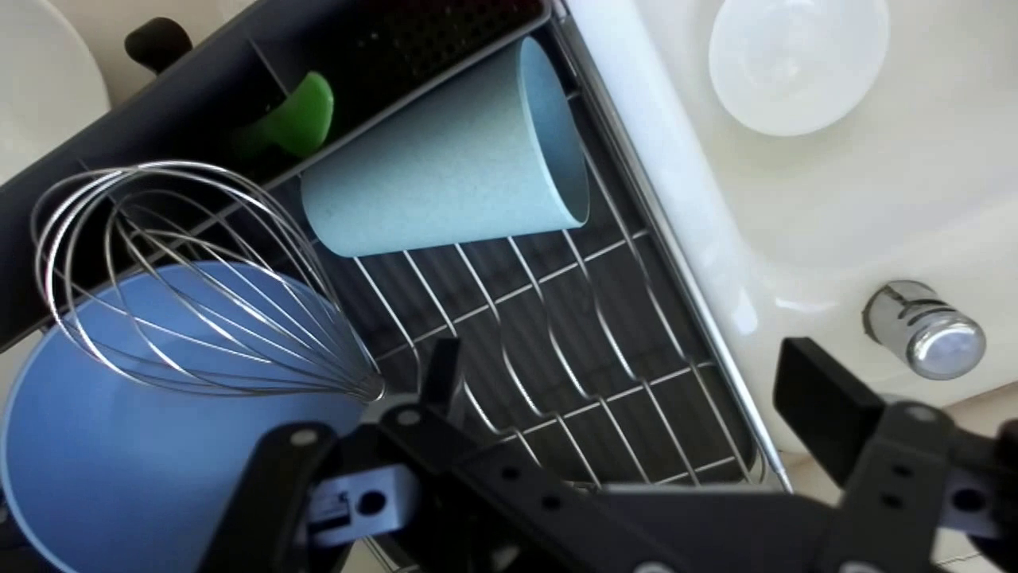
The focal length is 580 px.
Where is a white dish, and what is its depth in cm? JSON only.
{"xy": [797, 48], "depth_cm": 33.3}
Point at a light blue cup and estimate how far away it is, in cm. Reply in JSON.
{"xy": [464, 172], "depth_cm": 24.7}
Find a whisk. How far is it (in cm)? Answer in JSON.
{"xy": [252, 337], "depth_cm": 35.0}
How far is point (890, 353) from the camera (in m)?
0.38
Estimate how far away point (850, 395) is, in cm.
12.6
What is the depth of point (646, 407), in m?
0.37
